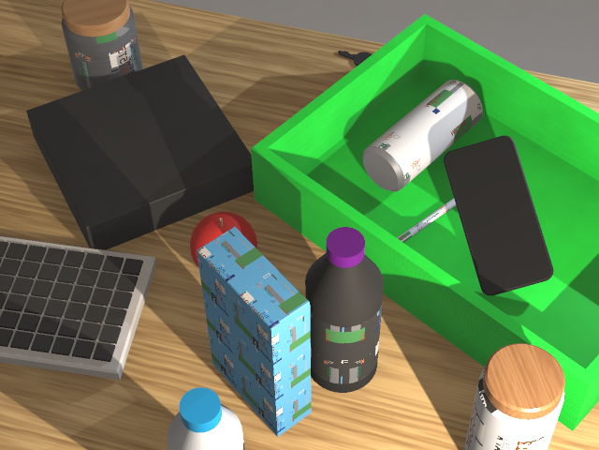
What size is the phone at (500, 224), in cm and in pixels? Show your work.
Physical span ≈ 14.0 cm
Edges: (477, 143), (519, 287)
Span in the image = √((519 − 477)² + (287 − 143)²) = 150 px
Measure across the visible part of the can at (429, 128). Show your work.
Physical span ≈ 13.9 cm
Edges: (371, 179), (473, 90)
Span in the image = √((473 − 371)² + (179 − 90)²) = 135 px
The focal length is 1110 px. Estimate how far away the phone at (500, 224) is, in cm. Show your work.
Depth = focal length × physical span / span in the image = 1110 × 14.0 / 150 = 103.6 cm
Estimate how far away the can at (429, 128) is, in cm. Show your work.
Depth = focal length × physical span / span in the image = 1110 × 13.9 / 135 = 114.3 cm
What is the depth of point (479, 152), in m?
1.041
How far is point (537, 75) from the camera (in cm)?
121.5
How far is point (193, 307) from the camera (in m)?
1.030
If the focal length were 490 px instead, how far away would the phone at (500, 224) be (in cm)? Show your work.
Depth = focal length × physical span / span in the image = 490 × 14.0 / 150 = 45.7 cm
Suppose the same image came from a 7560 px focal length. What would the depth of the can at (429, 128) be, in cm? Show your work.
Depth = focal length × physical span / span in the image = 7560 × 13.9 / 135 = 778.4 cm
